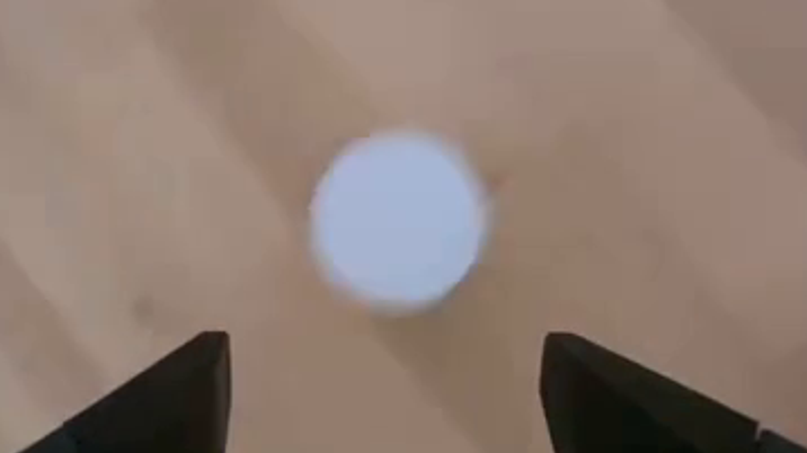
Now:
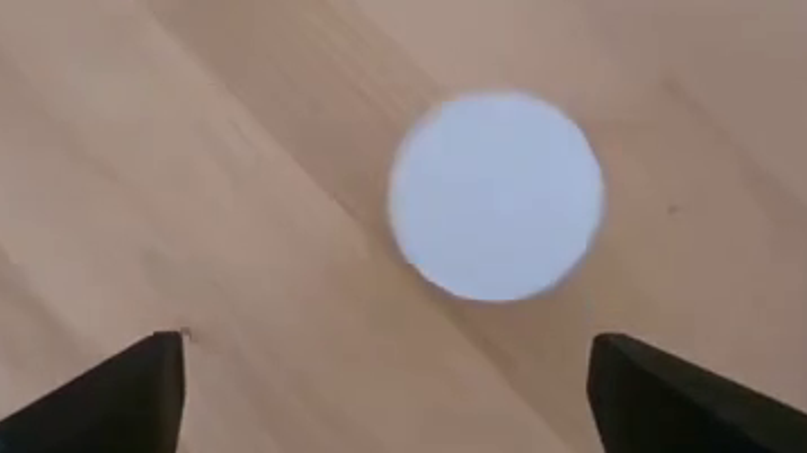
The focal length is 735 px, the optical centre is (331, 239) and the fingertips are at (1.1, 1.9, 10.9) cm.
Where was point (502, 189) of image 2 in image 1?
[396, 214]
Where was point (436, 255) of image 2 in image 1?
[355, 258]
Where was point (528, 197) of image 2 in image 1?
[416, 223]
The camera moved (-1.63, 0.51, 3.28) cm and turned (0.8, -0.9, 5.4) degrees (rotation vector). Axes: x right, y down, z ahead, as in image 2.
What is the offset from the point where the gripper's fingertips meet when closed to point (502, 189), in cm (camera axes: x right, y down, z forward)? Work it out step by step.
In image 1: (396, 214)
Lens distortion: small
Without the rotation = (396, 214) rotated by (-0.8, 0.9, -5.4) degrees = (405, 218)
Parallax in x = 405 - 502 = -97 px
Pixels from centre = 405 - 331 = 74 px
Depth = (focal length * move right - pixels from centre * move ahead) / parallax = (735 * (-1.63) - 74 * 3.28) / (-97) = (-1198.05 - 242.72) / (-97) = -1440.77 / (-97) = 14.9 cm
Right of the camera = (x - centre x) * depth / focal length = (502 - 331) * 14.9 / 735 = 3.5 cm
Down from the camera = (y - centre y) * depth / focal length = (189 - 239) * 14.9 / 735 = -1.0 cm
From the fingertips = (right, down, depth) - fingertips = (3.5, -1.0, 14.9) - (1.1, 1.9, 10.9) = (2.4, -2.9, 4.0) cm
Would closing now pinch that exact spot? no
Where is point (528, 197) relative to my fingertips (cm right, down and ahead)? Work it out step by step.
In image 1: (416, 223)
Lens distortion: small
Without the rotation = (416, 223) rotated by (-0.8, 0.9, -5.4) degrees = (426, 225)
Parallax in x = 426 - 528 = -102 px
Pixels from centre = 426 - 331 = 95 px
Depth = (focal length * move right - pixels from centre * move ahead) / parallax = (735 * (-1.63) - 95 * 3.28) / (-102) = (-1198.05 - 311.6) / (-102) = -1509.65 / (-102) = 14.8 cm
Right of the camera = (x - centre x) * depth / focal length = (528 - 331) * 14.8 / 735 = 4.0 cm
Down from the camera = (y - centre y) * depth / focal length = (197 - 239) * 14.8 / 735 = -0.8 cm
From the fingertips = (right, down, depth) - fingertips = (4.0, -0.8, 14.8) - (1.1, 1.9, 10.9) = (2.9, -2.7, 3.9) cm
Would closing now pinch that exact spot? no
